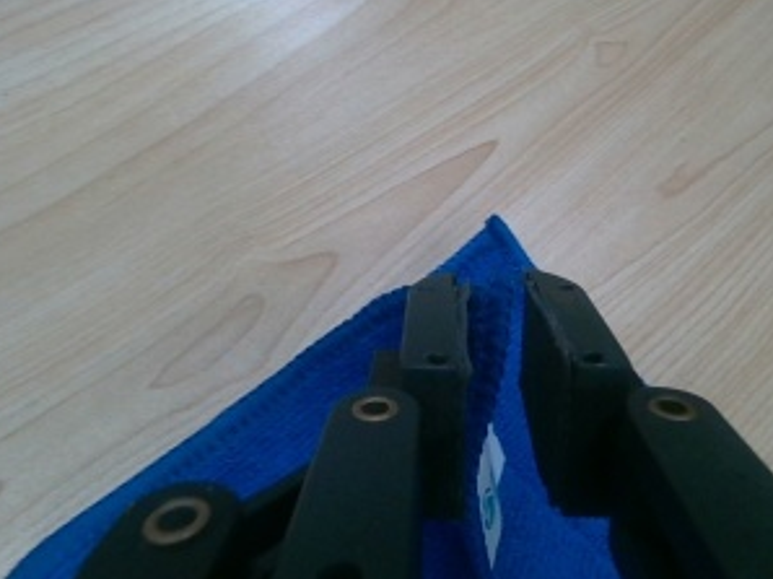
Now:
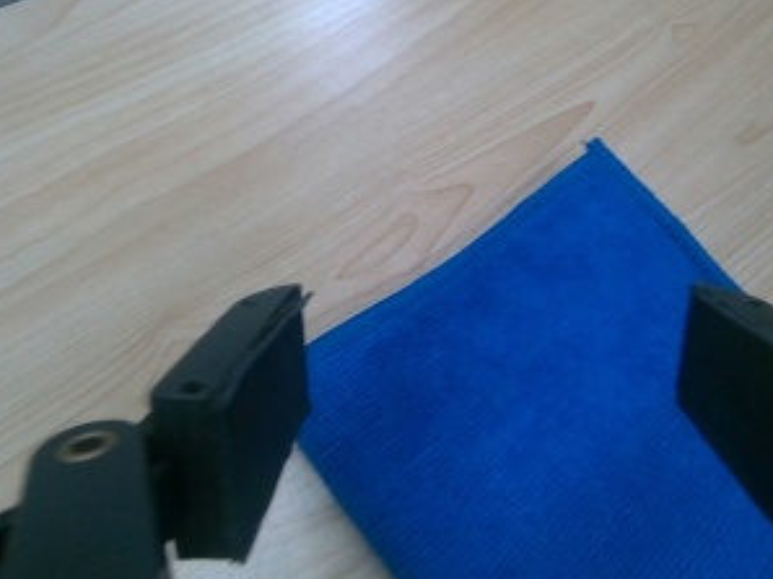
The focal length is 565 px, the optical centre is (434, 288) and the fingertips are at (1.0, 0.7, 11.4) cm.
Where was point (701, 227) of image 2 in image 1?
[612, 305]
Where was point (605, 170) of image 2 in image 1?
[500, 238]
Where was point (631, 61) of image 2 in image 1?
[546, 87]
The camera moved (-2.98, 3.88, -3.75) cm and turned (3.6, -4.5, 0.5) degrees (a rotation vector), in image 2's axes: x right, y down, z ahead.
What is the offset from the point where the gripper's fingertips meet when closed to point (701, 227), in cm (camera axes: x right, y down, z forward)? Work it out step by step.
In image 1: (612, 305)
Lens distortion: small
With the camera's turn undone = (612, 305) rotated by (-3.6, 4.5, -0.5) degrees = (663, 340)
Shift in y = 340 - 227 = 113 px
Pixels from centre = 340 - 288 = 52 px
Depth = (focal length × move down - pixels from centre × move ahead) / shift = (565 × 3.88 - 52 × (-3.75)) / 113 = (2192.2 - (-195)) / 113 = 2387.2 / 113 = 21.1 cm
Right of the camera = (x - centre x) × depth / focal length = (701 - 434) × 21.1 / 565 = 10.0 cm
Down from the camera = (y - centre y) × depth / focal length = (227 - 288) × 21.1 / 565 = -2.3 cm
Offset = (right, down, depth) - fingertips = (10.0, -2.3, 21.1) - (1.0, 0.7, 11.4) = (9.0, -3.0, 9.7) cm
Between the fingers? no
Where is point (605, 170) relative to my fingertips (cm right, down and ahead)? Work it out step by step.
In image 1: (500, 238)
Lens distortion: small
With the camera's turn undone = (500, 238) rotated by (-3.6, 4.5, -0.5) degrees = (545, 272)
Shift in y = 272 - 170 = 102 px
Pixels from centre = 272 - 288 = -16 px
Depth = (focal length × move down - pixels from centre × move ahead) / shift = (565 × 3.88 - (-16) × (-3.75)) / 102 = (2192.2 - 60) / 102 = 2132.2 / 102 = 20.9 cm
Right of the camera = (x - centre x) × depth / focal length = (605 - 434) × 20.9 / 565 = 6.3 cm
Down from the camera = (y - centre y) × depth / focal length = (170 - 288) × 20.9 / 565 = -4.4 cm
Offset = (right, down, depth) - fingertips = (6.3, -4.4, 20.9) - (1.0, 0.7, 11.4) = (5.3, -5.1, 9.5) cm
Between the fingers? no
